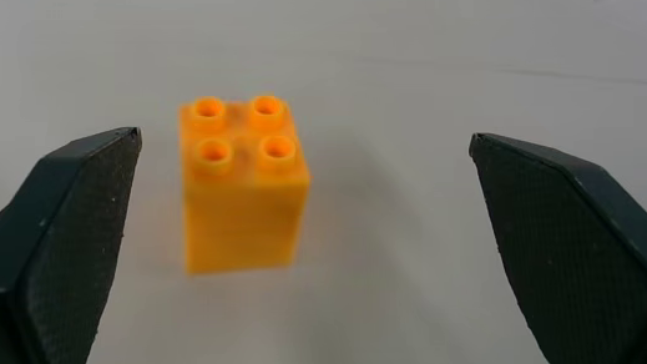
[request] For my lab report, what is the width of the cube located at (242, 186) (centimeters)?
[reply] 3.1
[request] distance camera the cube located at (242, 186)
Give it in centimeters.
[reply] 12.3
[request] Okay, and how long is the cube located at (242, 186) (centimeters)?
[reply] 4.8
